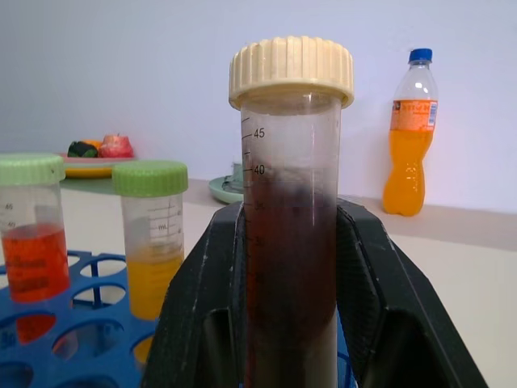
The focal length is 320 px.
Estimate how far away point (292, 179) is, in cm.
8.0
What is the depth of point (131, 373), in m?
0.117
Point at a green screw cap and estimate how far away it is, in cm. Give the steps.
Location: (140, 178)
Edge pixels: (112, 178), (187, 178)
Size in pixels = 187 - 112 = 75 px
Physical size ~ 3.3 cm
Distance from the camera = focal length * physical size / size in pixels = 320 * 3.3 / 75 = 14.1 cm
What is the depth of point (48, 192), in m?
0.158
